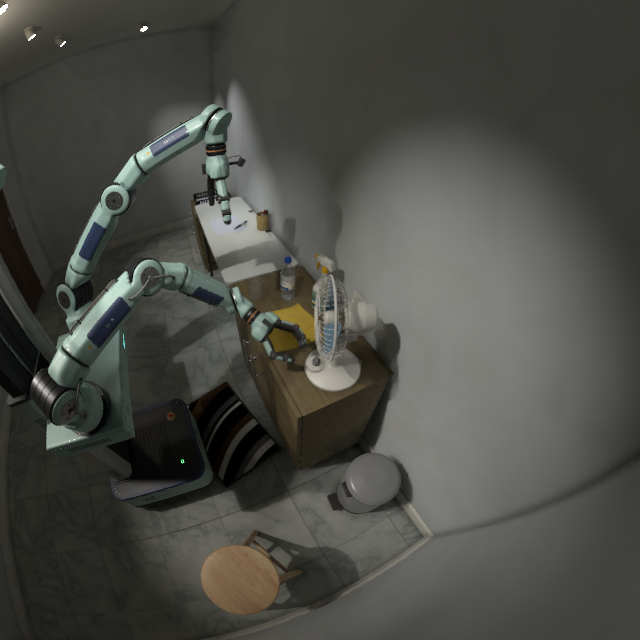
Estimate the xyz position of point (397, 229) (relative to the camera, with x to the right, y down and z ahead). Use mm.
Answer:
(237, -277, 809)

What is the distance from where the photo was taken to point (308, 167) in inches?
45.15

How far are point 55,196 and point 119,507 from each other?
11.302 ft

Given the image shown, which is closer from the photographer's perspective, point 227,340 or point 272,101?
point 272,101

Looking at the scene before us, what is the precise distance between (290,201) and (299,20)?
0.98 meters

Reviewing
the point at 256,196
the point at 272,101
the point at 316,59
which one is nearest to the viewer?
the point at 316,59

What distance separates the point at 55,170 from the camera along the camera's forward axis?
1.90 m

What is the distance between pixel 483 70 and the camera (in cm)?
35.9

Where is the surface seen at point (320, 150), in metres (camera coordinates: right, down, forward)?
(0.002, -0.701, 1.018)

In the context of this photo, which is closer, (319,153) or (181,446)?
(319,153)

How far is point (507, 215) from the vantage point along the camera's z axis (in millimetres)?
480

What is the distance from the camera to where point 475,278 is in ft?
2.02

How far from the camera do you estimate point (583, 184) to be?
303 millimetres

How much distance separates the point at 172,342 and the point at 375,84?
6.827 feet

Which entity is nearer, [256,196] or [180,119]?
[256,196]

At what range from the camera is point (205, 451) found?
134.1cm

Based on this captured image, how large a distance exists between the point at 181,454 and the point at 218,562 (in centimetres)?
59.4

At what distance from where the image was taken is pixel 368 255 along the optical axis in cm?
98.4

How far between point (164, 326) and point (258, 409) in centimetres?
111.8

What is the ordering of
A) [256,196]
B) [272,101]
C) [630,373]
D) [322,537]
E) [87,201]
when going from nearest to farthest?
[630,373]
[322,537]
[272,101]
[256,196]
[87,201]

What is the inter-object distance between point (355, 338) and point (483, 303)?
426 mm

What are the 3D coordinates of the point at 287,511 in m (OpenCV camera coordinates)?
(-0.170, 1.002, 1.230)

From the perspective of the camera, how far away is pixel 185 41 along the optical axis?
5.749ft
